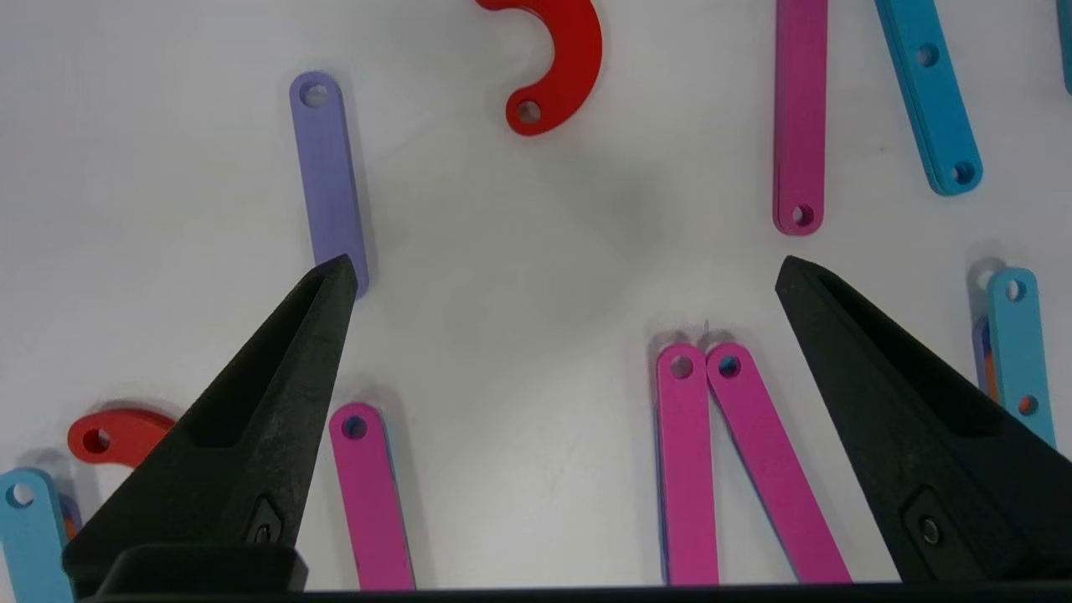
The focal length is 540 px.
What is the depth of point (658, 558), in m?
0.232
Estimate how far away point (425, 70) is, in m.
0.213
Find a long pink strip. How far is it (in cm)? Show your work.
Position in the image: (690, 549)
Endpoints: (660, 466), (711, 463)
Size in the image = sqrt((711 - 660)^2 + (466 - 463)^2) = 51 px
Physical size: about 2.1 cm
Distance = focal length * physical size / size in the image = 540 * 2.1 / 51 = 22.2 cm
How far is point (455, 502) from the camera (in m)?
0.223
